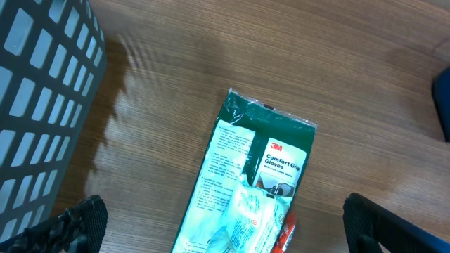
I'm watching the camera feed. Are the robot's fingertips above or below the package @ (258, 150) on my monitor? Below.
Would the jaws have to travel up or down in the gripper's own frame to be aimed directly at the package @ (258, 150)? Down.
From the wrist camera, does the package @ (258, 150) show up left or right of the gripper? Right.
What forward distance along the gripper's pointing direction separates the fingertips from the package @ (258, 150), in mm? 185 mm.
